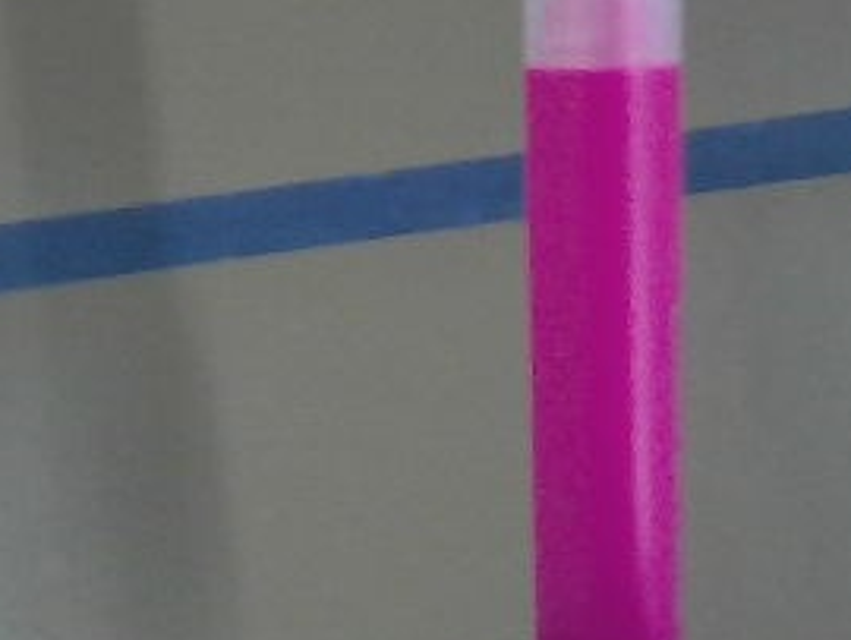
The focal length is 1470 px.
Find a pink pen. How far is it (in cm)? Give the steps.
Location: (603, 48)
Opposite edges: (532, 326), (674, 324)
Apparent span = √((674 − 532)² + (326 − 324)²) = 142 px
Actual span ≈ 1.4 cm
Distance from the camera = focal length × actual span ÷ apparent span = 1470 × 1.4 ÷ 142 = 14.5 cm
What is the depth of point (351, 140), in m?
0.219
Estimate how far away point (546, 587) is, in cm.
14.5
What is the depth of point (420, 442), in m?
0.223
